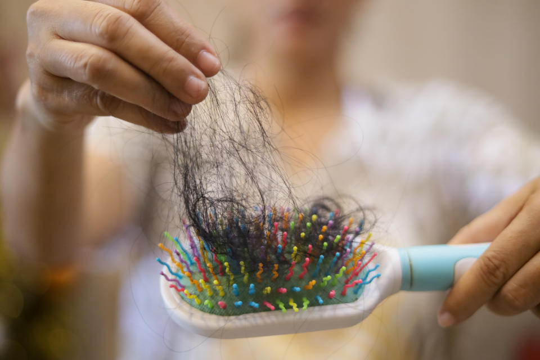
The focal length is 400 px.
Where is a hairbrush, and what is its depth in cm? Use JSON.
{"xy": [293, 273], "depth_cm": 19.9}
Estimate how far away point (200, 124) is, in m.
0.202
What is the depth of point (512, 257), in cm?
21.9
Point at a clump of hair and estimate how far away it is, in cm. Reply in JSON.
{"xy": [246, 183], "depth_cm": 20.4}
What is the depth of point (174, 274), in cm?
19.9
